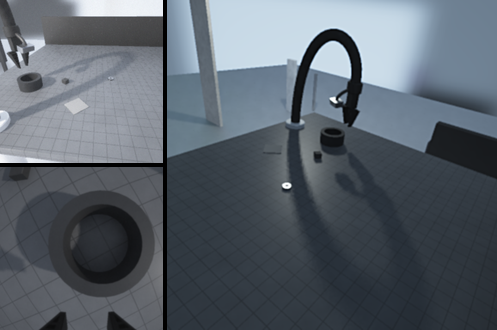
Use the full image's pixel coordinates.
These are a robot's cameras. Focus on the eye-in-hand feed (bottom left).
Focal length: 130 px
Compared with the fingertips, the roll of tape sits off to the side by 2 in right.
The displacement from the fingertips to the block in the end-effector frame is 4 in left, 6 in up and 3 in forward.
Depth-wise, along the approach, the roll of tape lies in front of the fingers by 2 in.
